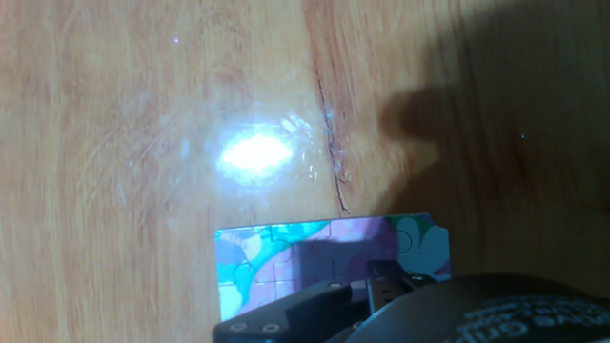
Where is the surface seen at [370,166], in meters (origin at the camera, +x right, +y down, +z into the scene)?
(0.031, -0.004, 0.223)

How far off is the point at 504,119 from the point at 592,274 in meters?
0.09

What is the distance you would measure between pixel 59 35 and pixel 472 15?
0.693 feet

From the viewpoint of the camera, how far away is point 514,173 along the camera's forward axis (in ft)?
0.73

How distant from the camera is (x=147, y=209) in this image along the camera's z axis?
8.97 inches

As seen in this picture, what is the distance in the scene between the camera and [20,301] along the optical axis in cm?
23.3

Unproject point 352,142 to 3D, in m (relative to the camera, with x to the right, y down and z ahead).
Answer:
(0.021, -0.016, 0.223)

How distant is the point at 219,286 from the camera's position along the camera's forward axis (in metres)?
0.23

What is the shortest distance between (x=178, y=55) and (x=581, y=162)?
21.3cm

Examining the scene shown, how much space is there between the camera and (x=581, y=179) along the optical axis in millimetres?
221

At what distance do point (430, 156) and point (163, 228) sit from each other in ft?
0.47

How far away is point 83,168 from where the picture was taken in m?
0.23

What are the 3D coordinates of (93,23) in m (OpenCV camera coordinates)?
(-0.112, -0.077, 0.223)

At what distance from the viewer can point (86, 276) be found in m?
0.23

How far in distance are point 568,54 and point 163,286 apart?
0.24 meters

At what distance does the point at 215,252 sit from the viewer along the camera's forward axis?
22.6 centimetres

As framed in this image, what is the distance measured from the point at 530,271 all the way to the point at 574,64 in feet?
0.35

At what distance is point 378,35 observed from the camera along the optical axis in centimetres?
21.9
